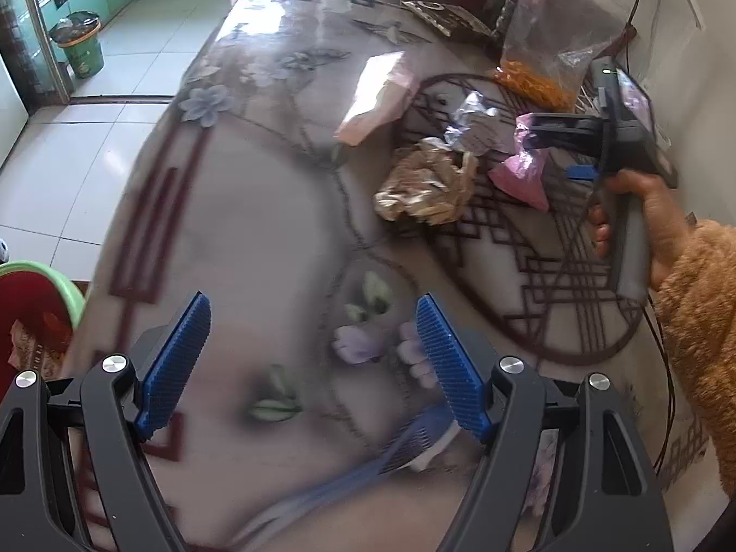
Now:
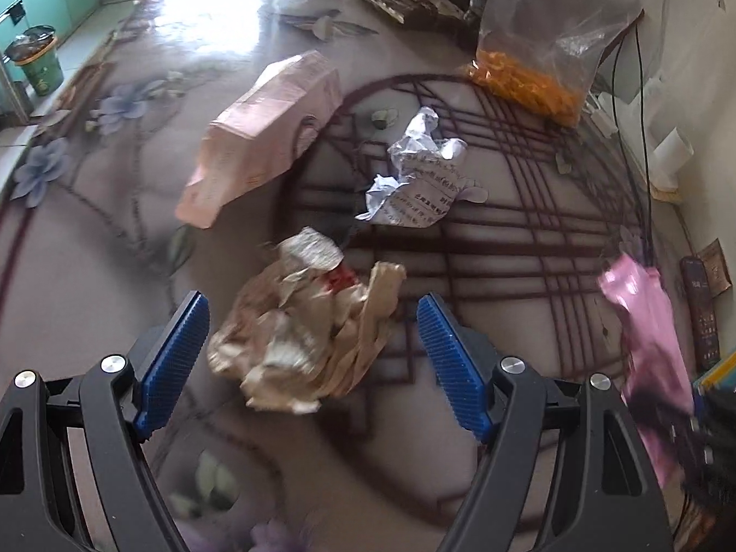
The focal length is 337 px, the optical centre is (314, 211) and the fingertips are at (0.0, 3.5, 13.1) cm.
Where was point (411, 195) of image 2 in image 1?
[471, 135]
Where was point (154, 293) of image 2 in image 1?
[327, 179]
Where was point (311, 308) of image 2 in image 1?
[444, 165]
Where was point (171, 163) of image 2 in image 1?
[320, 109]
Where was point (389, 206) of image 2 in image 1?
[458, 142]
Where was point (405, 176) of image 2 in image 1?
[467, 125]
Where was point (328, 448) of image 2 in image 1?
[440, 270]
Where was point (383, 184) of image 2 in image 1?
[452, 131]
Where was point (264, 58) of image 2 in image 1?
[361, 51]
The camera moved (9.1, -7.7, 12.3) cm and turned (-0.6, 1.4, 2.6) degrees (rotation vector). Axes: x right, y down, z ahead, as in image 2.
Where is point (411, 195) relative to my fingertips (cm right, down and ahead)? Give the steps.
Same point in image 1: (471, 135)
Lens distortion: too large to triangulate
Estimated depth ≈ 18.8 cm
Right of the camera ≈ 5.6 cm
Down from the camera ≈ -0.9 cm
Offset = (right, down, depth) - fingertips = (5.6, -0.9, 18.8) - (0.0, 3.5, 13.1) = (5.6, -4.4, 5.7) cm
Between the fingers? no
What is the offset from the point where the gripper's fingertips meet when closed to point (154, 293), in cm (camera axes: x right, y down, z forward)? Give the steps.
Same point in image 1: (327, 179)
Lens distortion: too large to triangulate
Estimated depth ≈ 16.8 cm
Right of the camera ≈ -8.9 cm
Down from the camera ≈ 4.6 cm
Offset = (right, down, depth) - fingertips = (-8.9, 4.6, 16.8) - (0.0, 3.5, 13.1) = (-8.9, 1.1, 3.7) cm
Between the fingers? no
